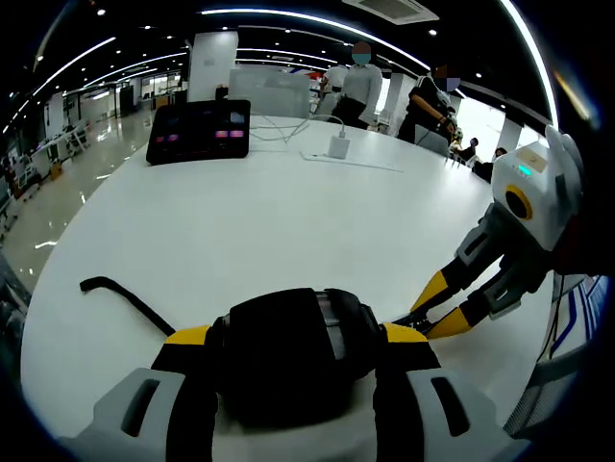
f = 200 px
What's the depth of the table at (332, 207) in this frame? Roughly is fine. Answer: I'd say 31 centimeters.
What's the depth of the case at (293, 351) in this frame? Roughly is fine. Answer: I'd say 7 centimeters.
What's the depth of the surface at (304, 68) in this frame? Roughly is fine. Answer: I'd say 463 centimeters.
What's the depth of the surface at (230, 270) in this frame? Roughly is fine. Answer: I'd say 18 centimeters.
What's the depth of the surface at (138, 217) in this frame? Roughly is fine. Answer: I'd say 21 centimeters.
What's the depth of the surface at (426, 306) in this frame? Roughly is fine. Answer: I'd say 15 centimeters.
